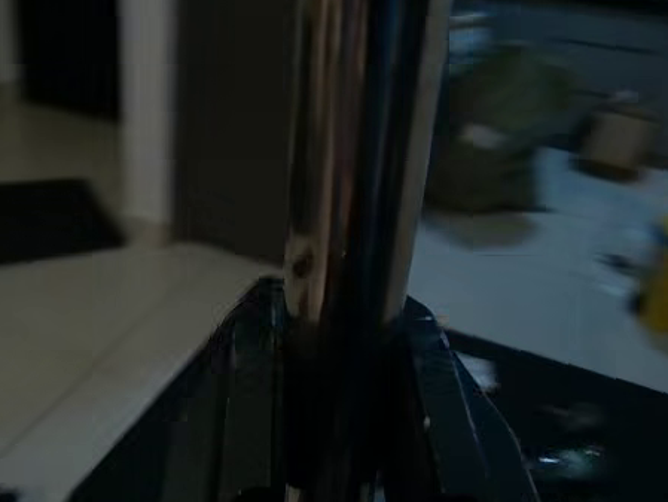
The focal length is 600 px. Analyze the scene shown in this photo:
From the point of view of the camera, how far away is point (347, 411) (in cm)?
8.2

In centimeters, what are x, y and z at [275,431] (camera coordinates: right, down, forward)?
(-0.7, 2.1, 6.9)

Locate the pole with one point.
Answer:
(363, 125)

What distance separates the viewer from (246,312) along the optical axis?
0.09 metres

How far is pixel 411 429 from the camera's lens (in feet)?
0.25

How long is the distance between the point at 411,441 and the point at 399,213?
0.03 m

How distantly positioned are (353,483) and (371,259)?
0.115 ft

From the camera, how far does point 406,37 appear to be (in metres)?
0.07

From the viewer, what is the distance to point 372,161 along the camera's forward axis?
69 millimetres

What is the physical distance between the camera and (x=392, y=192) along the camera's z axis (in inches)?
2.82

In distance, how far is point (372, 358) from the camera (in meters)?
0.08

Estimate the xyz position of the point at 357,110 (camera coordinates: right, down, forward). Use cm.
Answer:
(0.3, -1.6, 6.7)

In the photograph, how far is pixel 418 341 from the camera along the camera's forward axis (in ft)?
0.28
